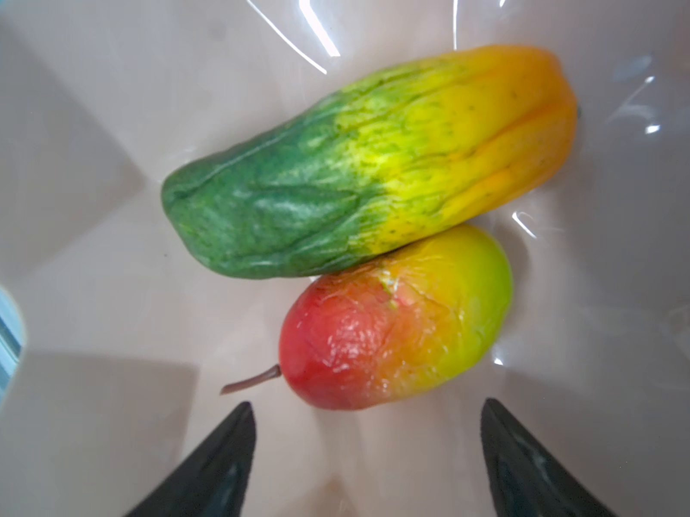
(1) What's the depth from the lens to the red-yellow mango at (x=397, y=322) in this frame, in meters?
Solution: About 0.082 meters from the camera.
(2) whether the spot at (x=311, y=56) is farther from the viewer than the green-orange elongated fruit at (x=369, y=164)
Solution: Yes
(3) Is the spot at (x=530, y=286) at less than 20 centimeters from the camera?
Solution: Yes
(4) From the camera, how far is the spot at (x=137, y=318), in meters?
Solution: About 0.112 meters from the camera.
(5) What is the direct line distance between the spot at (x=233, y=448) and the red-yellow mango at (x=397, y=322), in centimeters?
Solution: About 5.6 centimeters apart.
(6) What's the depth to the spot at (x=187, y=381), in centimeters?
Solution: Roughly 12.3 centimeters.
